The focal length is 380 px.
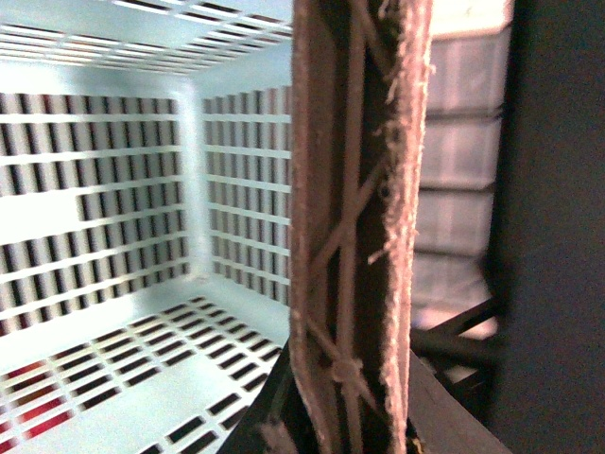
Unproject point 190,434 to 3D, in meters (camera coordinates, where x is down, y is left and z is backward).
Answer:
(0.128, 0.070, -0.236)

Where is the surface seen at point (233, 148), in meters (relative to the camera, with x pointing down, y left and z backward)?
(-0.073, 0.061, -0.332)

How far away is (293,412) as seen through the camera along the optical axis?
0.068 meters

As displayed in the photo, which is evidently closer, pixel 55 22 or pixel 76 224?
pixel 55 22

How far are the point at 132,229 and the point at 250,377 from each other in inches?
6.66

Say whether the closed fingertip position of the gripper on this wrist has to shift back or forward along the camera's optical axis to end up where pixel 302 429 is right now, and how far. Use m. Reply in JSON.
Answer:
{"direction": "back", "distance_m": 0.034}

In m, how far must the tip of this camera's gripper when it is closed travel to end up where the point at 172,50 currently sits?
0.227

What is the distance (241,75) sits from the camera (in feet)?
0.970

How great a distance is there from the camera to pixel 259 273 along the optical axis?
0.349 metres

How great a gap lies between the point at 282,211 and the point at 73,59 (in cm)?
18.2

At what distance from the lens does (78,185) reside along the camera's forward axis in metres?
0.300

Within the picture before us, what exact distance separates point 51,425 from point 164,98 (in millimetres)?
262

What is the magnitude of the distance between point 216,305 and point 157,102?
0.626 ft

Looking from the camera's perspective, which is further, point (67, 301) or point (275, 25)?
point (67, 301)

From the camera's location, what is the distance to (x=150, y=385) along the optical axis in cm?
27.0

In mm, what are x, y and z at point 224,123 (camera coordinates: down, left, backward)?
(-95, 68, -330)

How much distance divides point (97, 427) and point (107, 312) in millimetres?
114

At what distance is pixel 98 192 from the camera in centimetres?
31.2

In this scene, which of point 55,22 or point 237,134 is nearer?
point 55,22

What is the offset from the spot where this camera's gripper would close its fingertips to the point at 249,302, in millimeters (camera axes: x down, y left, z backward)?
(44, 58, -250)

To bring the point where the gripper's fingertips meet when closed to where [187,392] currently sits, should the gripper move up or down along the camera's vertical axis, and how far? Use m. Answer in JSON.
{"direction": "down", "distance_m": 0.092}

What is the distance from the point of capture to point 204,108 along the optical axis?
34.0cm

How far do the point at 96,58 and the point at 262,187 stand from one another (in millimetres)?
150

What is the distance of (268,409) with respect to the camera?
68mm

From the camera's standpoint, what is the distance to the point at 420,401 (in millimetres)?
70
